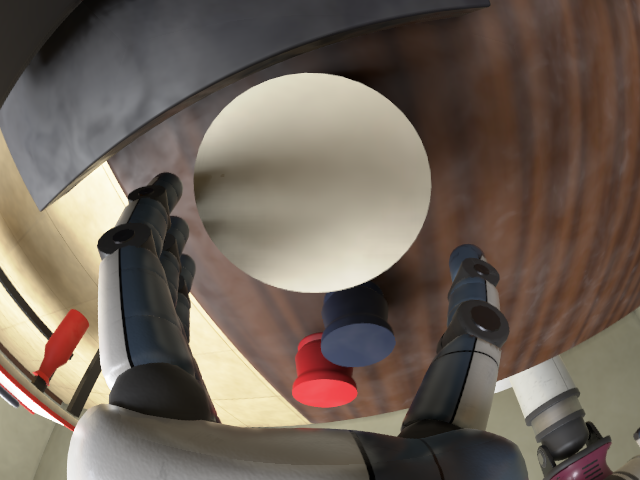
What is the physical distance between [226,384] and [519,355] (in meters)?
1.937

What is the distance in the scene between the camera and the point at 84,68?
105 millimetres

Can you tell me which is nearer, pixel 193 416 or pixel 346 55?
pixel 193 416

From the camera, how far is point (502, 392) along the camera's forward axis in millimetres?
1715

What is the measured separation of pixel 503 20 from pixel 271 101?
0.552ft

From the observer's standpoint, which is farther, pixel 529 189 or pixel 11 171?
pixel 11 171

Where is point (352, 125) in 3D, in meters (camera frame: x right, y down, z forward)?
(0.012, -0.042, 0.098)

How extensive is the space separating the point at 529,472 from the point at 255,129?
7.882ft

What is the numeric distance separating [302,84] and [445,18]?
0.121 metres

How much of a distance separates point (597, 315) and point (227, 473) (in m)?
0.509

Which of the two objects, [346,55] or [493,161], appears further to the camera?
[493,161]

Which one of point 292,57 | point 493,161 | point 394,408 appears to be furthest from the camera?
point 394,408

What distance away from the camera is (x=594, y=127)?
0.149 metres

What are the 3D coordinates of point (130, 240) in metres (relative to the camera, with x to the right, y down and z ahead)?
(-0.053, 0.000, 0.068)

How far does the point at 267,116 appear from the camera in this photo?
0.097m

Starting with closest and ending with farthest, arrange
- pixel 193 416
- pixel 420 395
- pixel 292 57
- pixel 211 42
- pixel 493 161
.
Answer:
pixel 193 416 → pixel 420 395 → pixel 211 42 → pixel 292 57 → pixel 493 161

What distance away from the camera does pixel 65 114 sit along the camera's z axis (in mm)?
119

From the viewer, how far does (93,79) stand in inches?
4.33

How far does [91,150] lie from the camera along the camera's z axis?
5.25 inches

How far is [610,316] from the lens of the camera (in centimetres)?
28.4

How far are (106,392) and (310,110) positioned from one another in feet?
11.847

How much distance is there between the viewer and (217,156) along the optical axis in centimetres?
10.5

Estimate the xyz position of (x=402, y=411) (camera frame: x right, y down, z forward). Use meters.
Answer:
(0.663, 1.379, 1.956)
